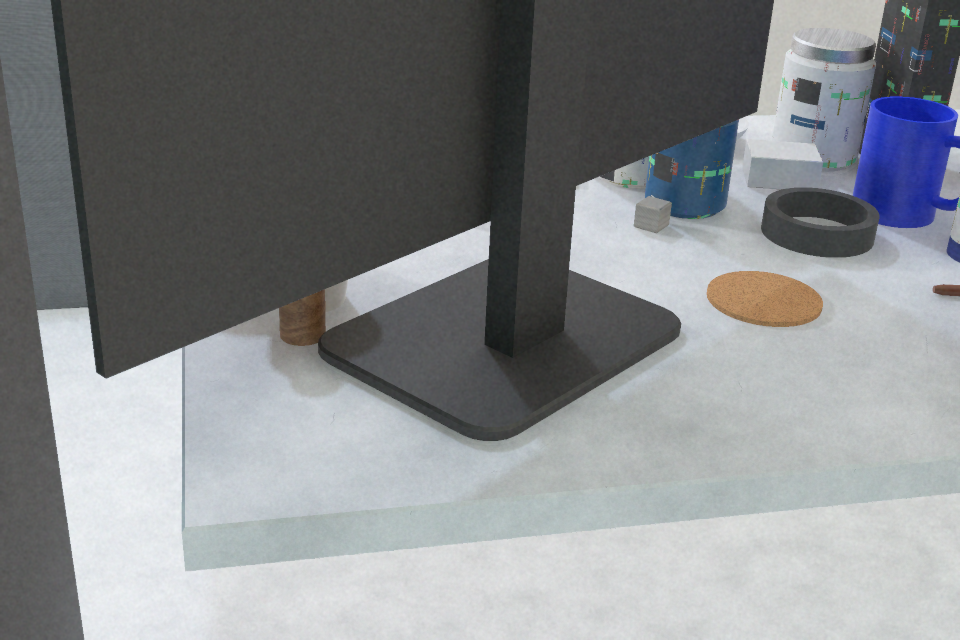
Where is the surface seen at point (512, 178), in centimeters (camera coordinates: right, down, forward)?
(2.0, -8.7, 75.3)

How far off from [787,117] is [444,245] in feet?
1.289

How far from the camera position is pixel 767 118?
1311 mm

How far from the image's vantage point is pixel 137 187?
0.566m

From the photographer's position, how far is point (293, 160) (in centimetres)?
63.4

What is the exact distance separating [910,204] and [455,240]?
39.5cm

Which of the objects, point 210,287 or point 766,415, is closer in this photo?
point 210,287

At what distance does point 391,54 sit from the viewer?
661 mm

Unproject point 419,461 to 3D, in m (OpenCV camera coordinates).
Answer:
(-0.035, 0.083, 0.713)

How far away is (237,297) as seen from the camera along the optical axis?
637 millimetres

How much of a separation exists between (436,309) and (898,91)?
0.539 metres

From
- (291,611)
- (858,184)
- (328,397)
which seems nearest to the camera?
(328,397)

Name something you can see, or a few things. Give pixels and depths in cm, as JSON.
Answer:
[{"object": "jar", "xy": [826, 93], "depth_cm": 113.1}, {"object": "coaster", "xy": [764, 298], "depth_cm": 91.4}]

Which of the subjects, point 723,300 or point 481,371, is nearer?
point 481,371

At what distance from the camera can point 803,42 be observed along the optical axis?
3.715 ft

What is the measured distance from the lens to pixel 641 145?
88.7 centimetres

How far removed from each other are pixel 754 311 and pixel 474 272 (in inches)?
8.24

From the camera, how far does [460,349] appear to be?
0.813 meters
